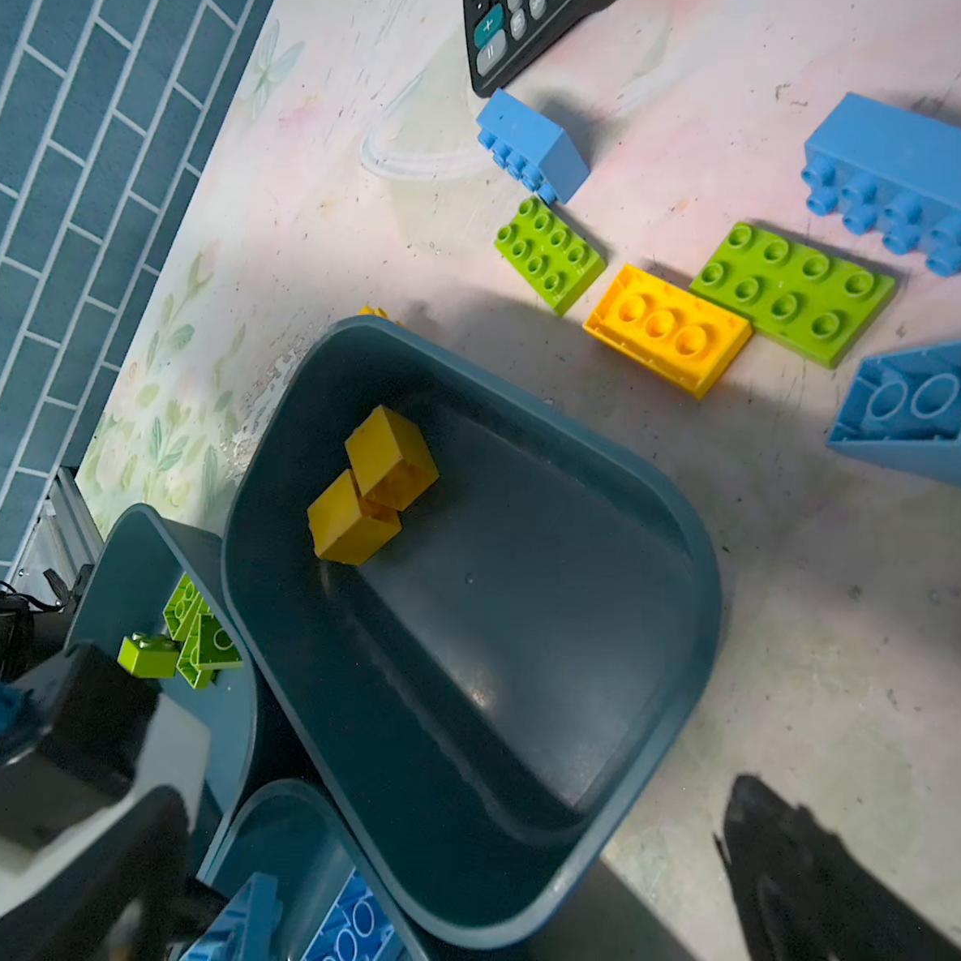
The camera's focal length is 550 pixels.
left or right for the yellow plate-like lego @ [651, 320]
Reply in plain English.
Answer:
Should be right.
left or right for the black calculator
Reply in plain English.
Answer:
Should be right.
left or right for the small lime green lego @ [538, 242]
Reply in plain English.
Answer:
Should be right.
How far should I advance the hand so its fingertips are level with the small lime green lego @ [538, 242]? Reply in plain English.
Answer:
That'd be 252 millimeters.
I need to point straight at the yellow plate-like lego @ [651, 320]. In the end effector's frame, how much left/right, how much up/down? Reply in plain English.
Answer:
It's 94 millimeters right and 44 millimeters up.
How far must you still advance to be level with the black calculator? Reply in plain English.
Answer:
I'd say 344 millimeters.
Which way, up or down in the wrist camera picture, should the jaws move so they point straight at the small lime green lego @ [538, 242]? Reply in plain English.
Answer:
Looks like up.
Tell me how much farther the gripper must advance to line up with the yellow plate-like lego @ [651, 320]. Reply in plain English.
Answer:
Still 183 millimeters.
